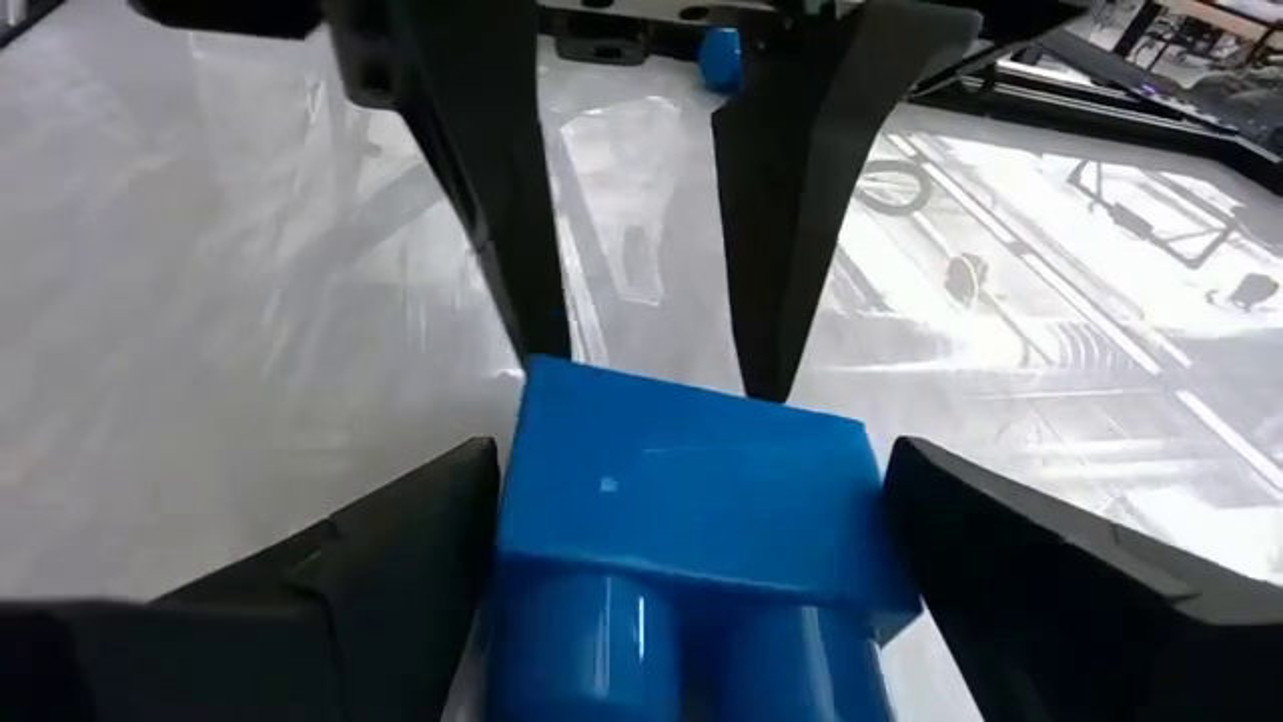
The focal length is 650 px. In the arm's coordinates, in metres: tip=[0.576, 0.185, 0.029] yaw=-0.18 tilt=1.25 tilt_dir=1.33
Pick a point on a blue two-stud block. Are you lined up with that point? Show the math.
Blue two-stud block: pixel (706, 584)
Going straight down, the gripper lands at: (701, 472)
Gap right in the image ≈ -0.003 m
Gap up in the image ≈ -0.027 m
Image right, in the arm's axes = (cos(yaw), sin(yaw)) = (cos(-0.18), sin(-0.18)) = (0.984, -0.179)
Image up, in the arm's axes = (-sin(yaw), cos(yaw)) = (0.179, 0.984)
Move = gap right × image right + gap up × image up = -0.003 × (0.984, -0.179) + (-0.027) × (0.179, 0.984) = (-0.008, -0.026) m
Target = tip + move = (0.576, 0.185) + (-0.008, -0.026) = (0.568, 0.159) m
Length of the move = √((-0.008)² + (-0.026)²) = 0.027 m
Lined up (within 0.02 m)? 0.027 ≥ 0.02, so no
